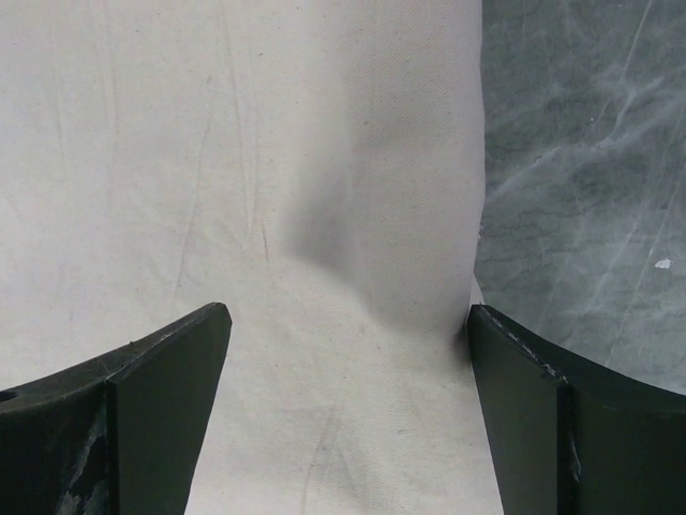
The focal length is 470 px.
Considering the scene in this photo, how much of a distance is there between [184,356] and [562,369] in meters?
0.085

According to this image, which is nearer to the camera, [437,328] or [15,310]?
[437,328]

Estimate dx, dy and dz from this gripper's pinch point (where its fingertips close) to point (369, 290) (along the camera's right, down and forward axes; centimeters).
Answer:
(0.7, -0.7, 0.7)

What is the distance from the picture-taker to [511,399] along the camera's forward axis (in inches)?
4.05

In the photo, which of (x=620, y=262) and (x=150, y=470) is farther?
(x=620, y=262)

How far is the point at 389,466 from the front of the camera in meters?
0.166

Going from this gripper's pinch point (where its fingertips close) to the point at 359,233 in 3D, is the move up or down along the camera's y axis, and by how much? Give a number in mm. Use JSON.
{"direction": "up", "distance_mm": 26}

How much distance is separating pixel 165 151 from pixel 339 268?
3.59 inches

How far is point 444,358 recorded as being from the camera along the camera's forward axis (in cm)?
15.0

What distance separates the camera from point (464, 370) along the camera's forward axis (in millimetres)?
149

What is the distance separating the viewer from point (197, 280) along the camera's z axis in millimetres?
192

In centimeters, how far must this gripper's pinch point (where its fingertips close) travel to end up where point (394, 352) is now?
2.2

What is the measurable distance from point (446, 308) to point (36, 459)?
0.368ft

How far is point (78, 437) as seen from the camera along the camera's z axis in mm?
74

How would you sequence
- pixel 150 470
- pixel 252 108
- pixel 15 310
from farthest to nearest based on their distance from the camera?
1. pixel 15 310
2. pixel 252 108
3. pixel 150 470

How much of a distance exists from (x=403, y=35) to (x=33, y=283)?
21.5cm

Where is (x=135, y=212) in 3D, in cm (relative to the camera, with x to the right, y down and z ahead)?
(-8.9, -1.9, 20.3)

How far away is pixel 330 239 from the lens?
0.534 ft

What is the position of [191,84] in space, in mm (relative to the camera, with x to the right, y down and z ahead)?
(-59, -68, 185)

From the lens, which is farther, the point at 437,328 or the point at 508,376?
the point at 437,328

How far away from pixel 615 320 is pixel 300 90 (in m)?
0.161

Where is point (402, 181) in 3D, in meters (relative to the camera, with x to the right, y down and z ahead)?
(0.019, -0.024, 0.146)

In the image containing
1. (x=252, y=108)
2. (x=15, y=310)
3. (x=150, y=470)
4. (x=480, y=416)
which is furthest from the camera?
(x=15, y=310)

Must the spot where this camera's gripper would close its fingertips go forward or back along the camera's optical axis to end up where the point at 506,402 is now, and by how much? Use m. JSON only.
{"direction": "back", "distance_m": 0.043}

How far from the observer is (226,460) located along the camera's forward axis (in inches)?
7.69

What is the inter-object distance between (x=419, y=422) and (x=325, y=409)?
3.8 centimetres

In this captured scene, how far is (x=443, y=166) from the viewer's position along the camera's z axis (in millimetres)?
143
